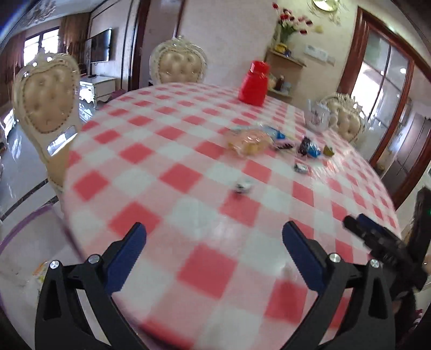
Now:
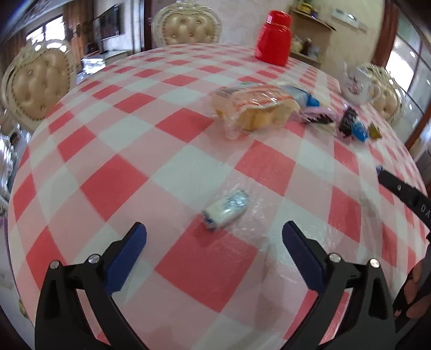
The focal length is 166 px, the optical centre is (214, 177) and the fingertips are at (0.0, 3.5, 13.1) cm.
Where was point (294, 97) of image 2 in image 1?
[269, 134]
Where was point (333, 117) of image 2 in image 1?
[293, 145]
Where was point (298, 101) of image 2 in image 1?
[271, 137]
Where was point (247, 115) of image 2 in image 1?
[246, 146]
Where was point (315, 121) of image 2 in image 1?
[281, 148]
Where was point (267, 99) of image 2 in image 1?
[256, 137]
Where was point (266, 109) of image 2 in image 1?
[256, 143]
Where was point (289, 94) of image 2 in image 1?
[266, 133]
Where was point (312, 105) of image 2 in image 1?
[280, 138]
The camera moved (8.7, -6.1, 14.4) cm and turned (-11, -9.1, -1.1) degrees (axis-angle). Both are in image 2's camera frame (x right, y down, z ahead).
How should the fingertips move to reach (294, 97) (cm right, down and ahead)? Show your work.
Match in image 1: (269, 134)
Lens distortion: too large to triangulate
Depth ≈ 23.3 cm
Right of the camera ≈ 13.4 cm
Down from the camera ≈ -13.4 cm
From the fingertips = (right, down, depth) − fingertips = (13.4, -13.4, 23.3) − (0.0, 3.5, 13.1) = (13.4, -16.9, 10.2) cm
If I closed now, would that point be between the fingertips? no
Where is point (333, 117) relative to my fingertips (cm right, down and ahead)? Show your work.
Match in image 1: (293, 145)
Lens distortion: too large to triangulate
Depth ≈ 19.5 cm
Right of the camera ≈ 18.3 cm
Down from the camera ≈ -9.2 cm
From the fingertips = (right, down, depth) − fingertips = (18.3, -9.2, 19.5) − (0.0, 3.5, 13.1) = (18.3, -12.7, 6.4) cm
If I closed now, would that point be between the fingertips? no
